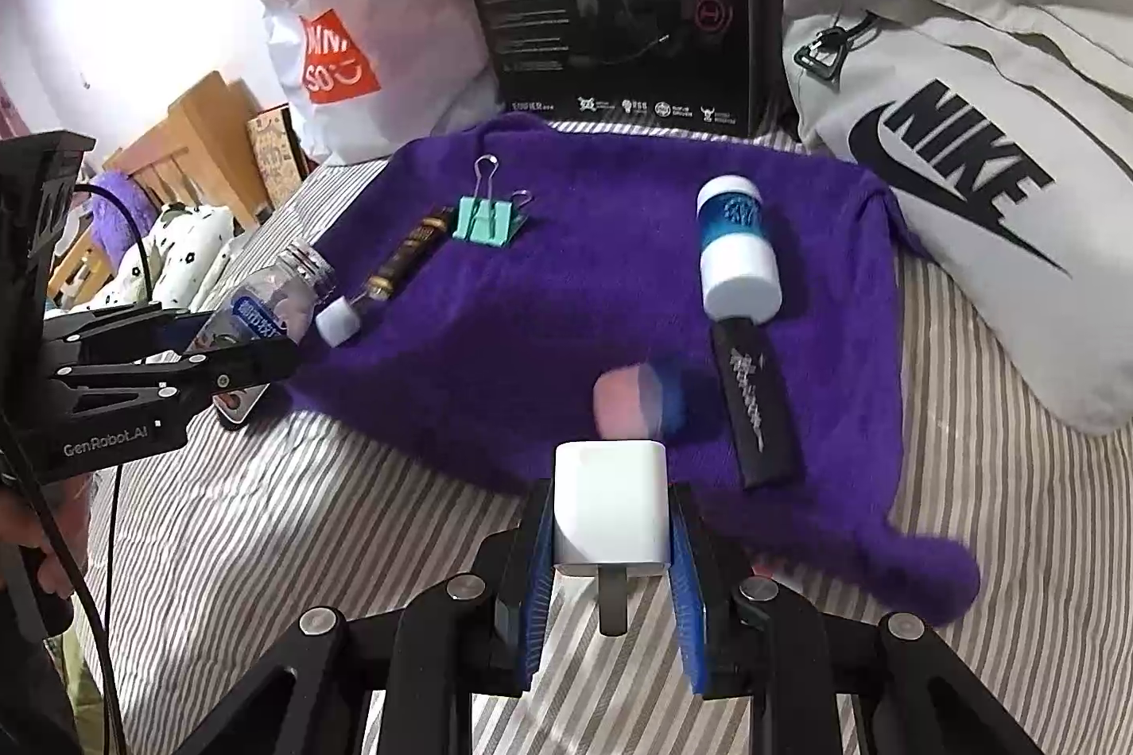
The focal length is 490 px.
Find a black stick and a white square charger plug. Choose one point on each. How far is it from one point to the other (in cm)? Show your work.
Black stick: pixel (752, 403), depth ≈ 19.2 cm
White square charger plug: pixel (612, 506), depth ≈ 9.9 cm
Gap across the image ≈ 5.8 cm
Depth gap = 19.2 - 9.9 = 9.3 cm
Straight-line distance = √(gap across the image² + depth gap²) = √(5.8² + 9.3²) = 11.0 cm
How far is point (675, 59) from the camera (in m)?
0.290
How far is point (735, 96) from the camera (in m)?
0.300
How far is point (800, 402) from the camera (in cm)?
20.0
